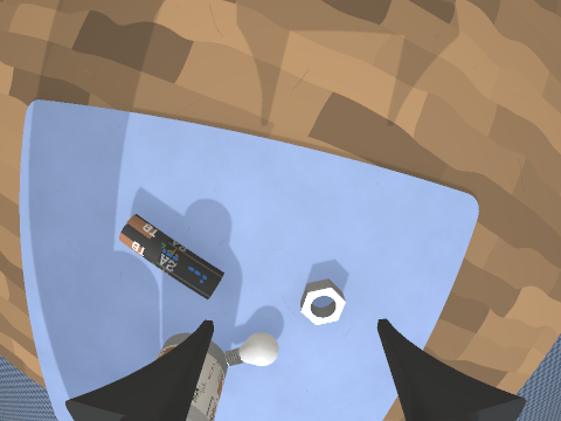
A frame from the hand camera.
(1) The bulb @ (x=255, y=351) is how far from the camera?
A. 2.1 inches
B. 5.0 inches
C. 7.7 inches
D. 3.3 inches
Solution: C. 7.7 inches
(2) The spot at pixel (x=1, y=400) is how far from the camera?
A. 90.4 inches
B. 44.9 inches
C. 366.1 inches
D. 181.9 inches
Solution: B. 44.9 inches
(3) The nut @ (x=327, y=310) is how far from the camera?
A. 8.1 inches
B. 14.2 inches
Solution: A. 8.1 inches
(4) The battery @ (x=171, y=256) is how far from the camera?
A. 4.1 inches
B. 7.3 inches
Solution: B. 7.3 inches
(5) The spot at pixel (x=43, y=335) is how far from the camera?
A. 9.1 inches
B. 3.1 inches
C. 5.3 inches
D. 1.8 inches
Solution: A. 9.1 inches
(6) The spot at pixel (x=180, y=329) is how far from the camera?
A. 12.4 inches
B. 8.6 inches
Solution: B. 8.6 inches
